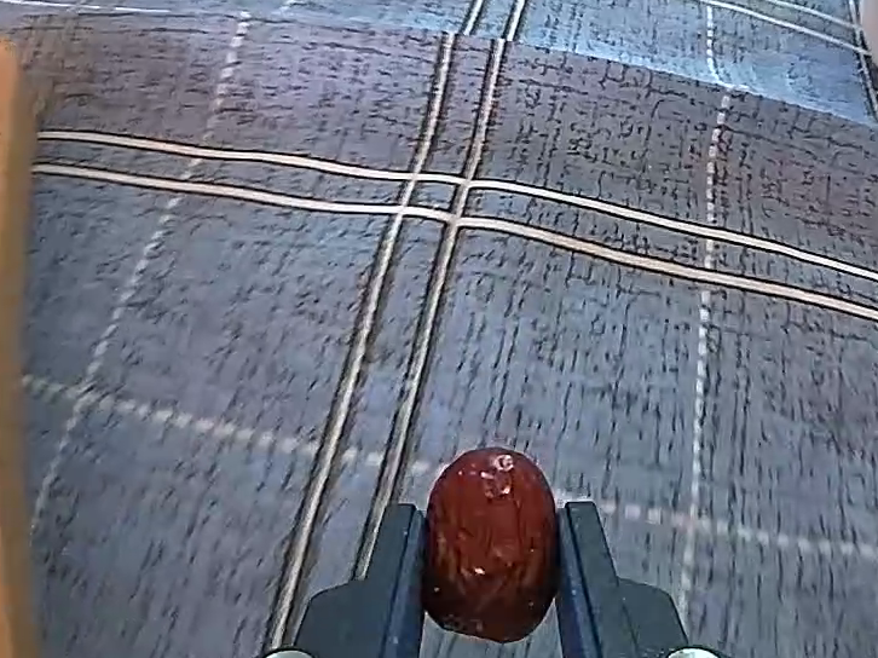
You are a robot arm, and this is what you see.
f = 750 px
Report the depth value at the dark fruit seen at (x=494, y=509). Give it in millimeters. Leave out the unit.
=> 114
The dark fruit seen at (x=494, y=509) — how wide is it in reality? Give it in millimeters. Leave out the unit.
=> 20
How long is the dark fruit seen at (x=494, y=509) in reality? Give it in millimeters. Leave out the unit.
=> 31
